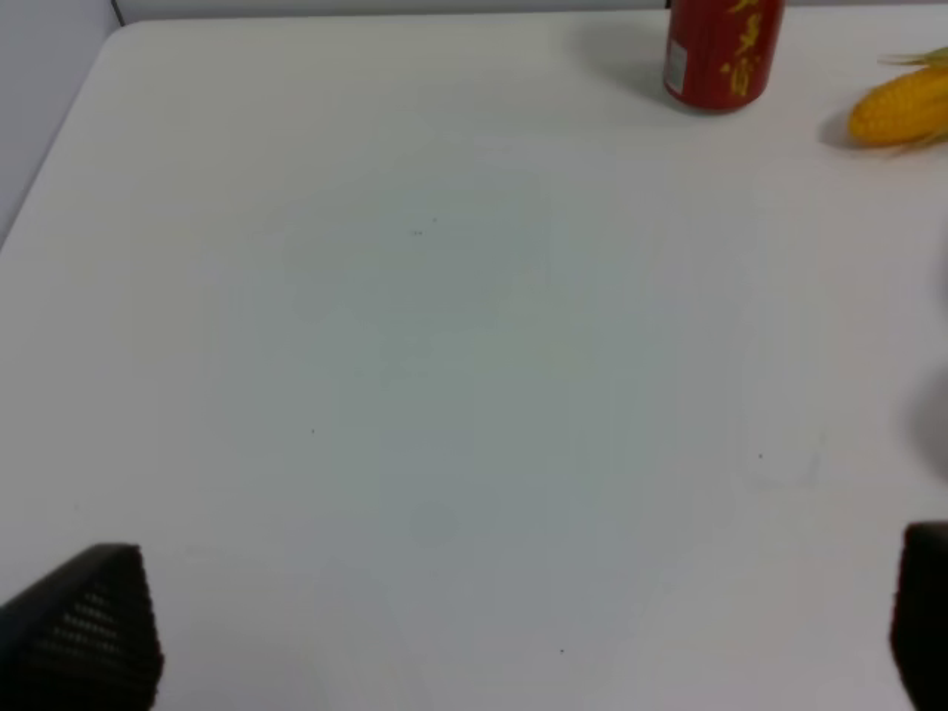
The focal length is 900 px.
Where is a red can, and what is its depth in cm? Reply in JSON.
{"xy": [722, 40], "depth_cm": 46.5}
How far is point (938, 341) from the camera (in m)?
0.40
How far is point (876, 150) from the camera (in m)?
0.48
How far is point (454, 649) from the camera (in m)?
0.31
